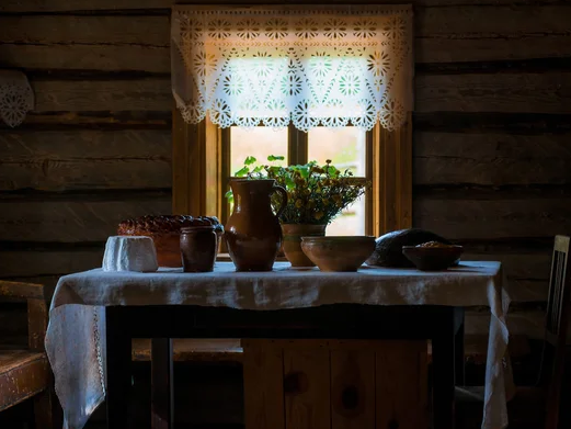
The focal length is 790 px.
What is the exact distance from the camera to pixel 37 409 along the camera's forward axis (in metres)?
3.73

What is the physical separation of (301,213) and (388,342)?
0.62 meters

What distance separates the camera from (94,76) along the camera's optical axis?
4557mm

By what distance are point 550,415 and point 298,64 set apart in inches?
93.3

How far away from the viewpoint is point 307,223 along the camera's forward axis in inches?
125

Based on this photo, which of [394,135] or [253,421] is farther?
[394,135]

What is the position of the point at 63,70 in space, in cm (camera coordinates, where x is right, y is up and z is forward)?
(-129, 83, 456)

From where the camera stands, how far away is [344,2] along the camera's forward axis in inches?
177

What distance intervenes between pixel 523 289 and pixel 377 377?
1.68 meters

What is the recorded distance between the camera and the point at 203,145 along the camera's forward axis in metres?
4.54

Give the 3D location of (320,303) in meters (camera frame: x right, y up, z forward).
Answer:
(0.11, -0.29, 2.57)

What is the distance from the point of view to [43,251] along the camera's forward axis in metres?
4.59

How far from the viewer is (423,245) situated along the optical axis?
283 centimetres

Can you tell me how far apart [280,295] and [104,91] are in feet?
7.95

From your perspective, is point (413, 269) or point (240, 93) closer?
point (413, 269)

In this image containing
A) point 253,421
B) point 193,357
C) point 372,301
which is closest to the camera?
point 372,301

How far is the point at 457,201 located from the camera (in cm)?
453

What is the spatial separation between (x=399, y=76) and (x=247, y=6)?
94 cm

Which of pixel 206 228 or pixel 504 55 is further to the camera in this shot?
pixel 504 55

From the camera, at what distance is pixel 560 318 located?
9.62 feet

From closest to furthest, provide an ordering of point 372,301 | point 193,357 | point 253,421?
point 372,301, point 253,421, point 193,357

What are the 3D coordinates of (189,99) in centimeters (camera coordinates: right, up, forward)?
(-55, 65, 447)

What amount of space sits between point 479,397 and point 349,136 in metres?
2.31
